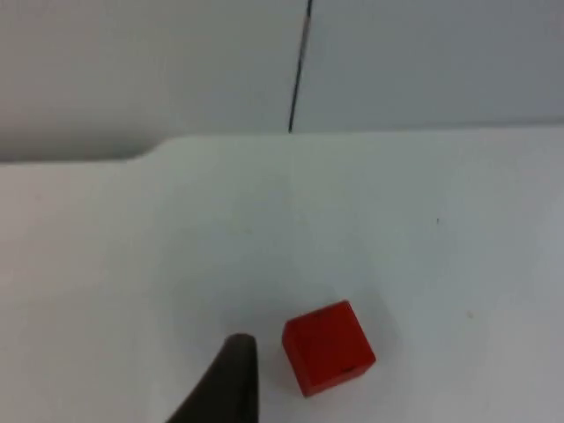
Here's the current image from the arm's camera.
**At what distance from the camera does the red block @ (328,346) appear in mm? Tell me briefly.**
Maybe 379 mm.

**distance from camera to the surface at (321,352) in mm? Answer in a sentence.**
I'd estimate 376 mm.

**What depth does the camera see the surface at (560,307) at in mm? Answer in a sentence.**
It's about 464 mm away.

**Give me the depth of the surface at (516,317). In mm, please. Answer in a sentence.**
The depth is 456 mm.

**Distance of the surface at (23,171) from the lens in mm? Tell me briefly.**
Maybe 497 mm.

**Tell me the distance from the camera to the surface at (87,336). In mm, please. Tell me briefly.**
Close to 420 mm.

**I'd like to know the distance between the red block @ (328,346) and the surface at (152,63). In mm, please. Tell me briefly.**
Roughly 268 mm.

